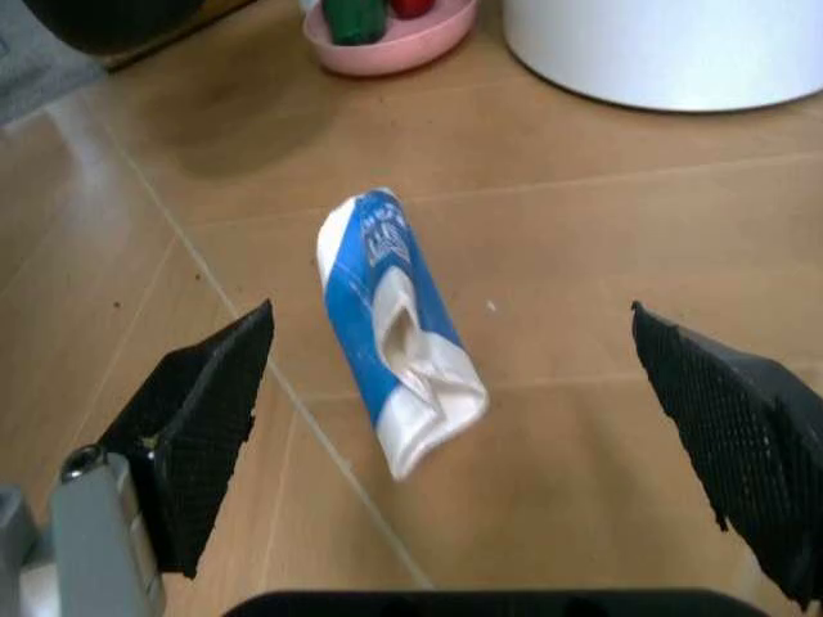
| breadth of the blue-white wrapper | 61 mm |
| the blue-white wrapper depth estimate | 211 mm |
